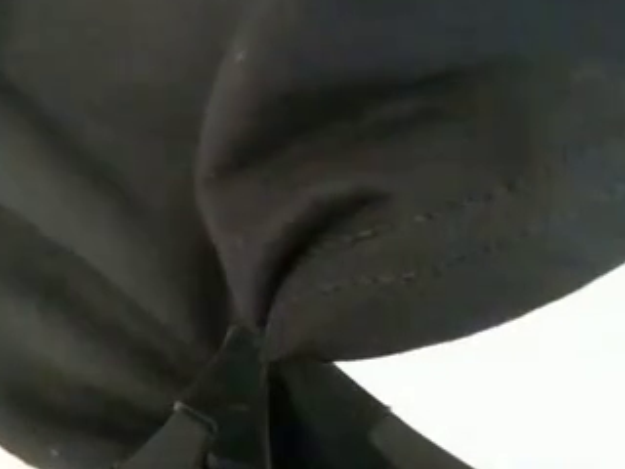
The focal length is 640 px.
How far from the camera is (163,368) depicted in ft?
0.489

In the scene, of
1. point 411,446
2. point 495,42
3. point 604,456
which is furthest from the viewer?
point 604,456

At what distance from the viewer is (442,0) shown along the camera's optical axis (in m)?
0.114

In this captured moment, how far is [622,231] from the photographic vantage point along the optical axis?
121 mm

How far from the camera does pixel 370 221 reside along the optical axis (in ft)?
0.400

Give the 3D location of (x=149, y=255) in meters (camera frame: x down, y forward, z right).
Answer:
(0.005, 0.142, -0.038)

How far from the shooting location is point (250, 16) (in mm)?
120

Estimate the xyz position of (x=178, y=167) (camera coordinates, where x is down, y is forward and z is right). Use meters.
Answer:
(-0.015, 0.137, -0.030)

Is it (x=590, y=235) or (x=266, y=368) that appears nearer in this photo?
(x=266, y=368)

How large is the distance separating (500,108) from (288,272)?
48 millimetres

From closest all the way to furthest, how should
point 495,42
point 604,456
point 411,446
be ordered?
point 411,446
point 495,42
point 604,456

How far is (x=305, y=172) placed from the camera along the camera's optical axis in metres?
0.125

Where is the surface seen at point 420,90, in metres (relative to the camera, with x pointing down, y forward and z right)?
(-0.026, 0.123, 0.019)

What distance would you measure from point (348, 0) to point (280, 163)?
0.106 feet

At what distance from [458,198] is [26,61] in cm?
9.6

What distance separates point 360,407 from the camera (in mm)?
76

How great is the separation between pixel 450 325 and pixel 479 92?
0.138ft

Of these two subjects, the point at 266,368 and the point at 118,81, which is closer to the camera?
the point at 266,368

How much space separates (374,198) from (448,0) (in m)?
0.036

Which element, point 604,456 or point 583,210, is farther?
point 604,456

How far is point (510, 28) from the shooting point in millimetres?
116

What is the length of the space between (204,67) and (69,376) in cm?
8.7

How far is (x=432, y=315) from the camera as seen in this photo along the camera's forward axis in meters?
0.120
